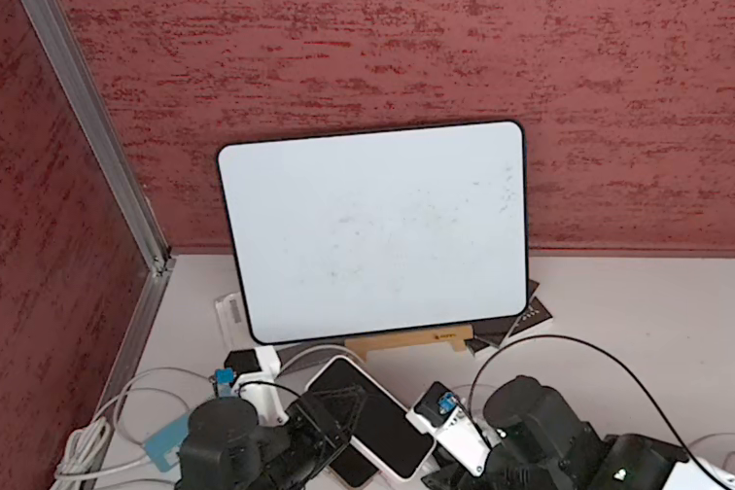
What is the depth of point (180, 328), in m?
1.132
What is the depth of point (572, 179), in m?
1.146
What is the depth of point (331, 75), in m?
1.000
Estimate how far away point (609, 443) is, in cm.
61.9
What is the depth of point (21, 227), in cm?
89.5
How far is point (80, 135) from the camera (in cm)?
104.2
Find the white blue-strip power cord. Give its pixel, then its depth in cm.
(89, 437), 99.9 cm
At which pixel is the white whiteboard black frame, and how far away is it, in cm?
(357, 230), 99.2 cm
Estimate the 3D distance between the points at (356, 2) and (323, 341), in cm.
47.1
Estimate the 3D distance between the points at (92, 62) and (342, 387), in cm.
63.2
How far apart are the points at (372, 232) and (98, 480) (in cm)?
50.5
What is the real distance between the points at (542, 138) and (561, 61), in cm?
13.1
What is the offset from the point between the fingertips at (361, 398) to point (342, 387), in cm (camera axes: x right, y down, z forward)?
-1.8, -1.3, -1.4
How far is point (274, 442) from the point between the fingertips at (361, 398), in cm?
12.7
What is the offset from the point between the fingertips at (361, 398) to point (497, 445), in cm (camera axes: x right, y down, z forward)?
14.6, 3.7, -8.5
